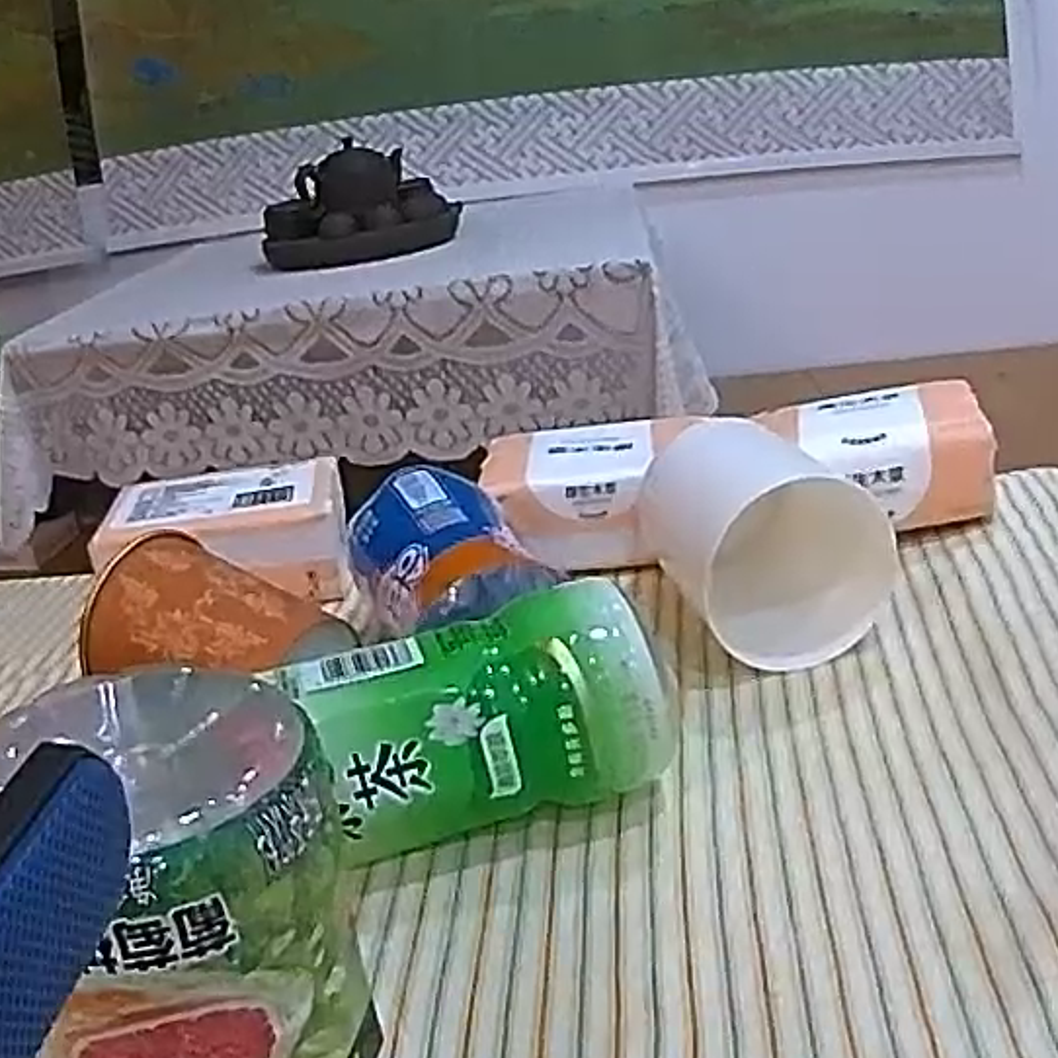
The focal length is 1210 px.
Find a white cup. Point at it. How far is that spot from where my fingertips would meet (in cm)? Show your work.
Where the fingertips would meet: at (618, 740), depth ~ 12.9 cm
White cup: at (781, 553), depth ~ 42.1 cm
Ahead = object depth - fingertip depth = 42.1 - 12.9 = 29.2 cm
Right of the fingertips ~ 6.0 cm
Down from the fingertips ~ 1.5 cm
Total distance = sqrt(ahead**2 + right**2 + down**2) = sqrt(29.2**2 + 6.0**2 + 1.5**2) = 29.8 cm
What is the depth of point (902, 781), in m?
0.357
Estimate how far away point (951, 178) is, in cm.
186.0
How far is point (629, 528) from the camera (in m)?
0.516
